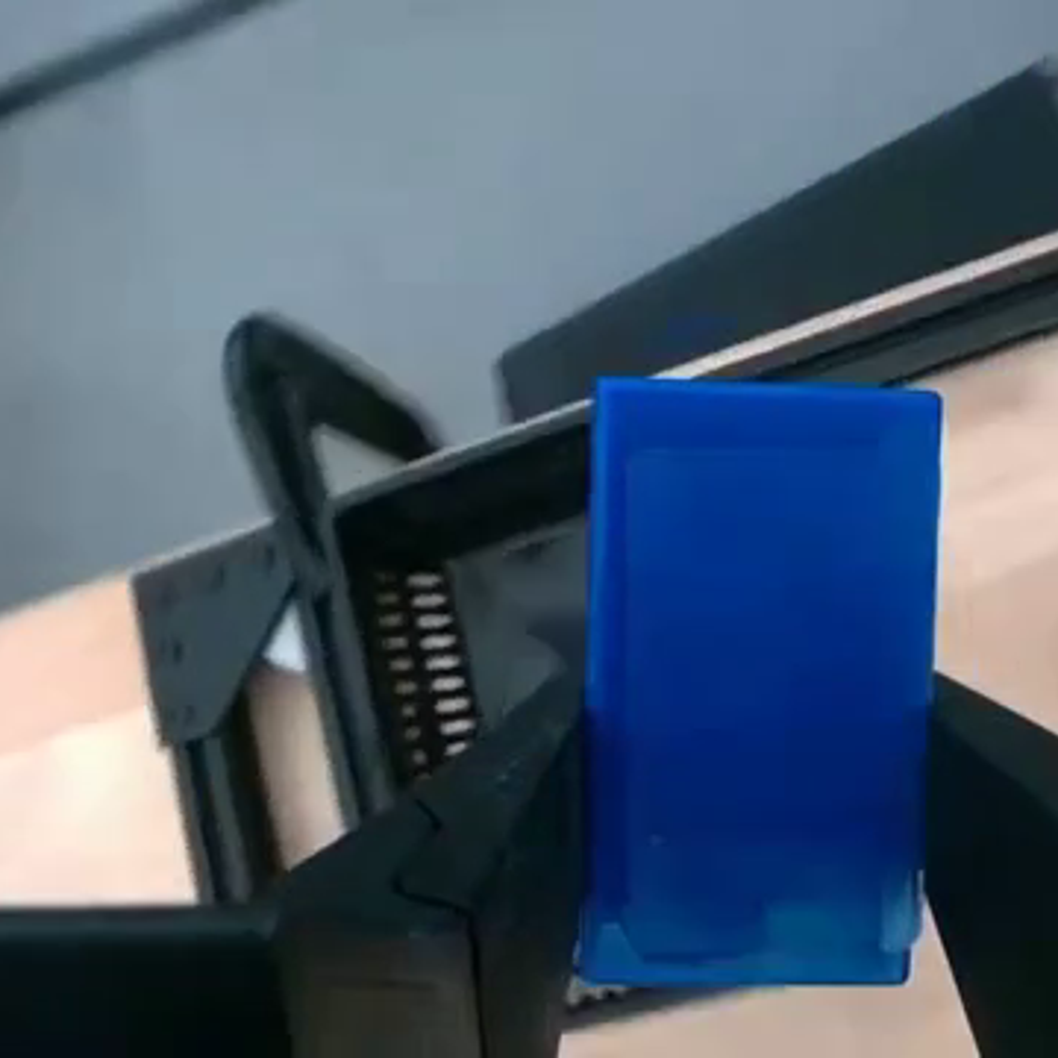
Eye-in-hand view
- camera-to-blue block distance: 0.093 m.
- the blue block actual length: 0.060 m.
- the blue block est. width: 0.033 m.
